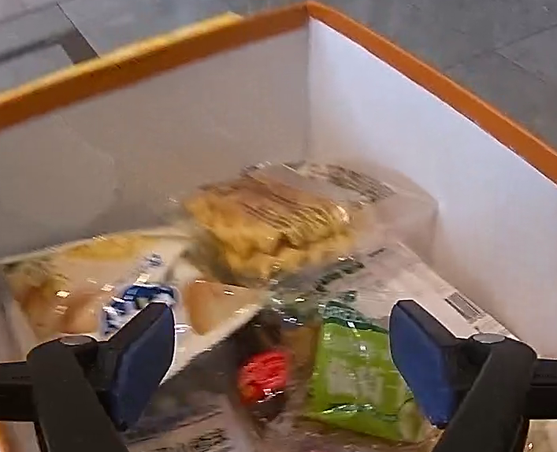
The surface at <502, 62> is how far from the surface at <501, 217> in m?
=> 1.111 m
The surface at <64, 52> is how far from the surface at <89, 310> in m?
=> 1.160 m
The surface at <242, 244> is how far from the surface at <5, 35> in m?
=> 1.319 m
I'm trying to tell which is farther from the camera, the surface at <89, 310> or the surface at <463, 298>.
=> the surface at <463, 298>
